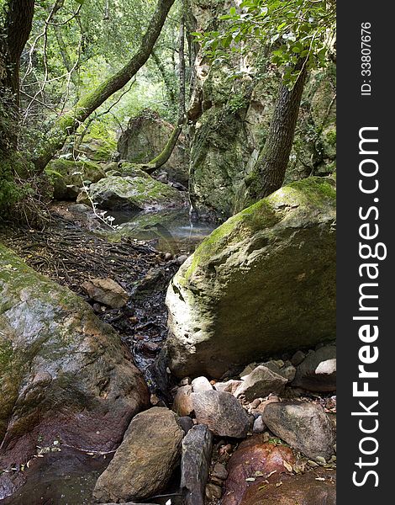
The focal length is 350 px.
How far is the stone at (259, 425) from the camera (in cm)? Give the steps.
Endpoints: (259, 415), (259, 433)
True size ≈ 13.4 cm
Size in the image = 433 − 415 = 18 px
Depth = focal length × true size ÷ size in the image = 350 × 13.4 ÷ 18 = 260.6 cm
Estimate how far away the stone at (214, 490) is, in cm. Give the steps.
Endpoints: (211, 482), (211, 501)
True size ≈ 11.7 cm
Size in the image = 501 − 482 = 19 px
Depth = focal length × true size ÷ size in the image = 350 × 11.7 ÷ 19 = 215.5 cm
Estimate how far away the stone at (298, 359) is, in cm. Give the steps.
Endpoints: (302, 351), (292, 364)
True size ≈ 15.5 cm
Size in the image = √((302 − 292)² + (364 − 351)²) = 16 px
Depth = focal length × true size ÷ size in the image = 350 × 15.5 ÷ 16 = 339.1 cm
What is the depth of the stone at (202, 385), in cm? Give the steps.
Endpoints: (191, 387), (211, 384)
True size ≈ 18.1 cm
Size in the image = √((211 − 191)² + (387 − 384)²) = 20 px
Depth = focal length × true size ÷ size in the image = 350 × 18.1 ÷ 20 = 316.8 cm
